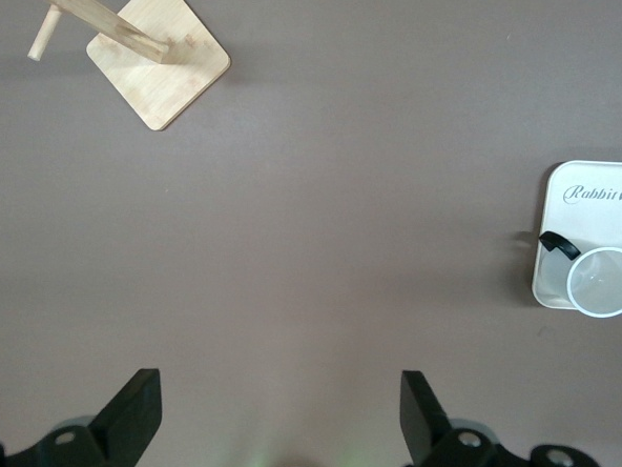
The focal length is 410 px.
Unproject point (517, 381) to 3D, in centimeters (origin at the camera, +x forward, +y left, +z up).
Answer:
(65.1, -33.2, -23.8)

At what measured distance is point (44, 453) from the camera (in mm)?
99

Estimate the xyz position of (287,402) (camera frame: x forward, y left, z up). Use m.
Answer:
(0.682, 0.040, -0.285)

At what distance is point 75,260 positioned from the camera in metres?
0.667

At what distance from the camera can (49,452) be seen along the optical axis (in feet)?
0.325

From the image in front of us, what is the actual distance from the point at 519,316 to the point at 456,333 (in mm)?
100

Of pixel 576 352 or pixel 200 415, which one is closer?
pixel 576 352

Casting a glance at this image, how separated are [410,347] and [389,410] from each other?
11.7 cm

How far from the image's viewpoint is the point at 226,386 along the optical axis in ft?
2.246

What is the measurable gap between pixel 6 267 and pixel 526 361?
872 mm

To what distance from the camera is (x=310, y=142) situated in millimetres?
614

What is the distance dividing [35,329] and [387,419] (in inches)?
24.49

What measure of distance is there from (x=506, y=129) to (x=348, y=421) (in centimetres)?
52.4

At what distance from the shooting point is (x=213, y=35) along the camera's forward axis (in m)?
0.598

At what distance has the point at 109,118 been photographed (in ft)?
2.056

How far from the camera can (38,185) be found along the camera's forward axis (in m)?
0.650

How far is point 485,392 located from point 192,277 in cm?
51.2

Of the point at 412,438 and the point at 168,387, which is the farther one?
the point at 168,387

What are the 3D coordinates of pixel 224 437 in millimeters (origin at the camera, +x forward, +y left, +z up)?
(700, 152, -355)

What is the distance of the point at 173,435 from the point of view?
0.706 metres
